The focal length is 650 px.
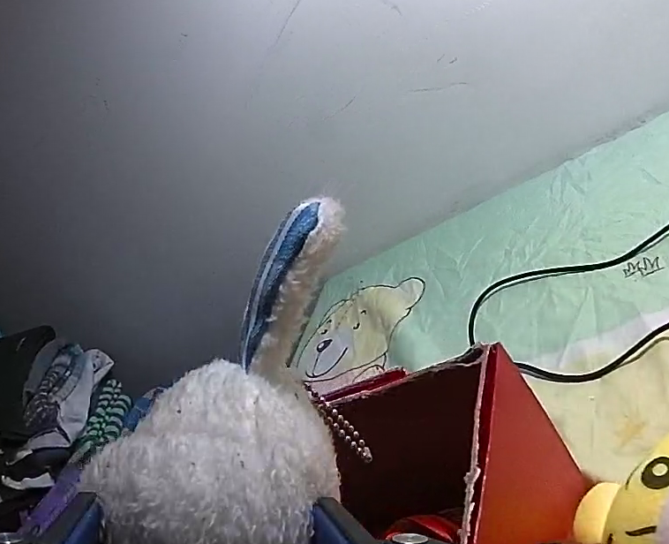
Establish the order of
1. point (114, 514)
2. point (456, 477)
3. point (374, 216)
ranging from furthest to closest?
point (374, 216) > point (456, 477) > point (114, 514)

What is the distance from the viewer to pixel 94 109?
727 mm

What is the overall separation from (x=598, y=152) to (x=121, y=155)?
54.0 cm

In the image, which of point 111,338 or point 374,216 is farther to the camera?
point 111,338

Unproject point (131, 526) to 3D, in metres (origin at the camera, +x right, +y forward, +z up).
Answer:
(-0.039, 0.119, -0.050)

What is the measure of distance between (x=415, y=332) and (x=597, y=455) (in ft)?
0.801

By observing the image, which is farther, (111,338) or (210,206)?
(111,338)

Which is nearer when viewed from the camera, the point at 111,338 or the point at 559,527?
the point at 559,527

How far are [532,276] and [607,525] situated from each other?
30.1cm

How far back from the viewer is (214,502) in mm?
121

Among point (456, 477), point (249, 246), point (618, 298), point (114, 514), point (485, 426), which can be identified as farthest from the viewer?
point (249, 246)

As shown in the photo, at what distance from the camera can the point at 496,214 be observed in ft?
2.104

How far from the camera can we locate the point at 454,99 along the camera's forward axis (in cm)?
62.4

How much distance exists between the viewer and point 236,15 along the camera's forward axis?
62.0 centimetres

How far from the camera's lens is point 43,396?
793 mm

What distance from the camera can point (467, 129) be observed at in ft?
2.102

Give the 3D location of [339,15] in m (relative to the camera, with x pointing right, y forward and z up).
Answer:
(0.012, 0.599, 0.245)

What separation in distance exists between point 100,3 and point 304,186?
30.4 centimetres

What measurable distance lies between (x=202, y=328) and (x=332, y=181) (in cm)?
32.8

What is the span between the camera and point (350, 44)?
24.25 inches

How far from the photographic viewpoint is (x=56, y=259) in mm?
907

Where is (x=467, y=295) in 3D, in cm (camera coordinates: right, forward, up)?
(11.7, 57.2, -1.9)

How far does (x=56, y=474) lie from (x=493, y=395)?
71.4cm
